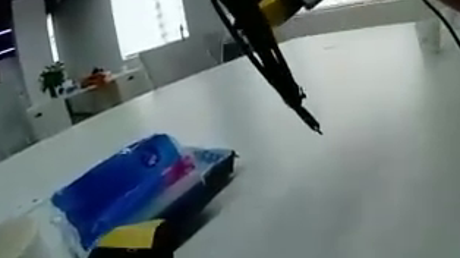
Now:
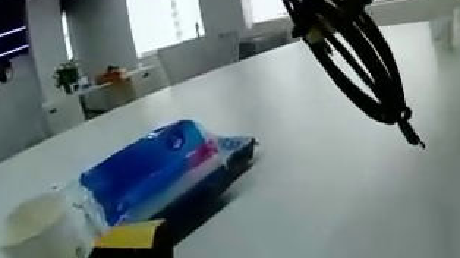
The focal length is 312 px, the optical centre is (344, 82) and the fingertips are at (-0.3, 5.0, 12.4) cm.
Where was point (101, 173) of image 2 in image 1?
[74, 193]
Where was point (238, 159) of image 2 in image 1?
[217, 173]
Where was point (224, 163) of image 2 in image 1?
[202, 179]
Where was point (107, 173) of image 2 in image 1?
[80, 193]
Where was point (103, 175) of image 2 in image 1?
[76, 195]
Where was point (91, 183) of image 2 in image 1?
[64, 204]
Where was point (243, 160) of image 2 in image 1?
[224, 174]
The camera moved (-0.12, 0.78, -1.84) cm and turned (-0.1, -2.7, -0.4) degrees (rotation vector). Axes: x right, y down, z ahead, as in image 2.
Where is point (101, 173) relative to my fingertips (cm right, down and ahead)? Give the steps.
Same point in image 1: (74, 193)
Lens distortion: too large to triangulate
Depth by eye ≈ 19.6 cm
Right of the camera ≈ -20.6 cm
Down from the camera ≈ 7.7 cm
From the fingertips = (right, down, depth) - fingertips = (-20.6, 7.7, 19.6) - (-0.3, 5.0, 12.4) = (-20.3, 2.7, 7.2) cm
Between the fingers? no
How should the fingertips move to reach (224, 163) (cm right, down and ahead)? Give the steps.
Same point in image 1: (202, 179)
Lens distortion: too large to triangulate
Depth by eye ≈ 28.2 cm
Right of the camera ≈ -11.7 cm
Down from the camera ≈ 7.9 cm
From the fingertips = (right, down, depth) - fingertips = (-11.7, 7.9, 28.2) - (-0.3, 5.0, 12.4) = (-11.4, 2.9, 15.8) cm
Between the fingers? no
